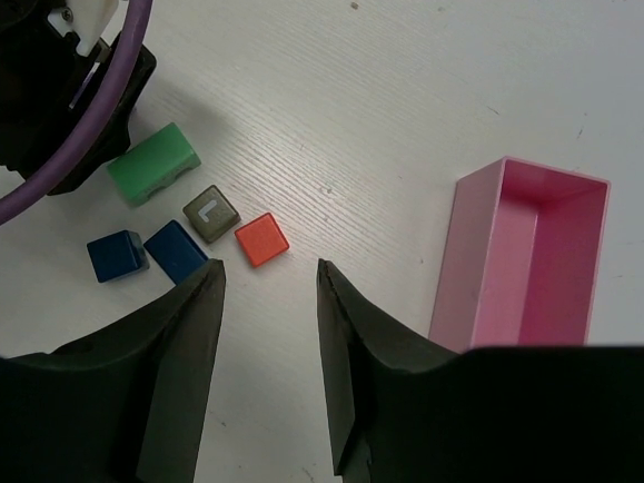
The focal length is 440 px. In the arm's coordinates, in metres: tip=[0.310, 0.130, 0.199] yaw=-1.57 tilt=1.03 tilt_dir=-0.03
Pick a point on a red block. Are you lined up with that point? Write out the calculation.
Red block: at (261, 238)
Spot straight below the gripper: (268, 278)
Gap right in the image ≈ -0.005 m
Gap up in the image ≈ 0.027 m
Image right, in the arm's axes = (cos(yaw), sin(yaw)) = (cos(-1.57), sin(-1.57)) = (0.001, -1.000)
Image up, in the arm's axes = (-sin(yaw), cos(yaw)) = (1.000, 0.001)
Move = gap right · image right + gap up · image up = -0.005 · (0.001, -1.000) + 0.027 · (1.000, 0.001) = (0.027, 0.005) m
New position = tip + move = (0.310, 0.130) + (0.027, 0.005) = (0.337, 0.135) m
Length of the move = √(0.027² + 0.005²) = 0.027 m
Lined up (within 0.02 m)? 0.027 ≥ 0.02, so no
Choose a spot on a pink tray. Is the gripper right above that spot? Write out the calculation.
Pink tray: at (518, 268)
Spot straight below the gripper: (268, 278)
Gap right in the image ≈ 0.198 m
Gap up in the image ≈ 0.009 m
Image right, in the arm's axes = (cos(yaw), sin(yaw)) = (cos(-1.57), sin(-1.57)) = (0.001, -1.000)
Image up, in the arm's axes = (-sin(yaw), cos(yaw)) = (1.000, 0.001)
Move = gap right · image right + gap up · image up = 0.198 · (0.001, -1.000) + 0.009 · (1.000, 0.001) = (0.009, -0.198) m
New position = tip + move = (0.310, 0.130) + (0.009, -0.198) = (0.319, -0.068) m
Length of the move = √(0.009² + (-0.198)²) = 0.198 m
Lined up (within 0.02 m)? 0.198 ≥ 0.02, so no
